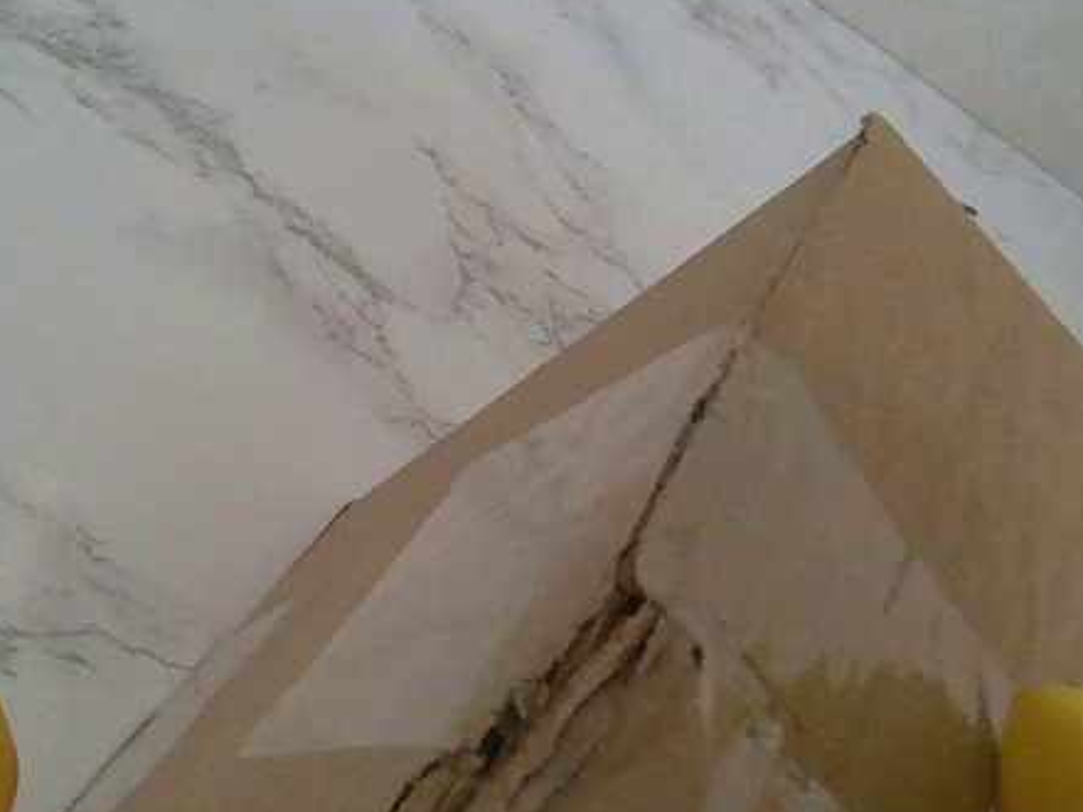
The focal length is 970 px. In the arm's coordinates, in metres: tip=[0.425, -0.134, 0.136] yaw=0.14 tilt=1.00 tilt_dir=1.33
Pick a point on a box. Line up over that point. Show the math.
Box: pixel (606, 727)
Where the gripper would land: (496, 739)
Gap right in the image ≈ -0.005 m (measured in the arm's xy plane; from this camera angle, the point appears right of the landing spot)
Gap up in the image ≈ -0.001 m
Image right, in the arm's axes = (cos(yaw), sin(yaw)) = (cos(0.14), sin(0.14)) = (0.990, 0.140)
Image up, in the arm's axes = (-sin(yaw), cos(yaw)) = (-0.140, 0.990)
Move = gap right × image right + gap up × image up = -0.005 × (0.990, 0.140) + (-0.001) × (-0.140, 0.990) = (-0.005, -0.002) m
New position = tip + move = (0.425, -0.134) + (-0.005, -0.002) = (0.420, -0.136) m
Distance to move = √((-0.005)² + (-0.002)²) = 0.005 m
Lined up before the move (within 0.02 m)? 0.005 < 0.02, so yes
